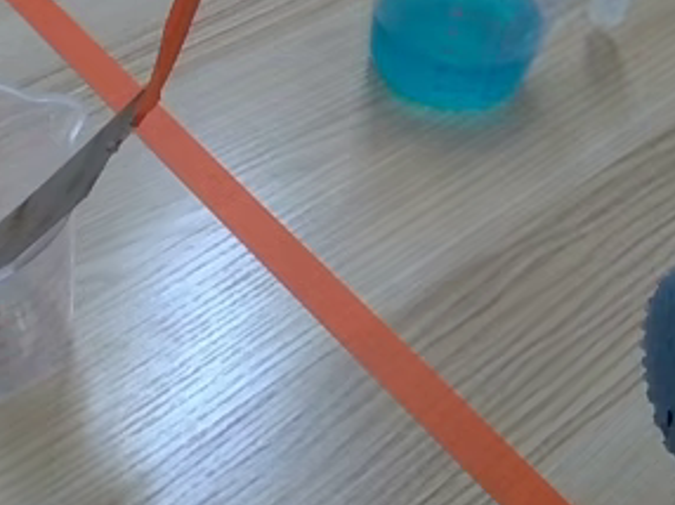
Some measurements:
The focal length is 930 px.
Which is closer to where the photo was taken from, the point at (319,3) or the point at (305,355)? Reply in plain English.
Of the point at (319,3) and the point at (305,355), the camera is closer to the point at (305,355).
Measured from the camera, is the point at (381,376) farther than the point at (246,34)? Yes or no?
No.
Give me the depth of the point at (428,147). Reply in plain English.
The distance between the lens and the point at (428,147) is 43.3 cm.
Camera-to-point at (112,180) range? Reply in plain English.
The distance between the lens and the point at (112,180) is 39.3 cm.
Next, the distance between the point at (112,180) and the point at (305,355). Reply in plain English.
Measured point to point, the point at (112,180) and the point at (305,355) are 11.7 cm apart.
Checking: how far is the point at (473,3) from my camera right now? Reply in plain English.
The estimated depth of the point at (473,3) from the camera is 40.2 cm.
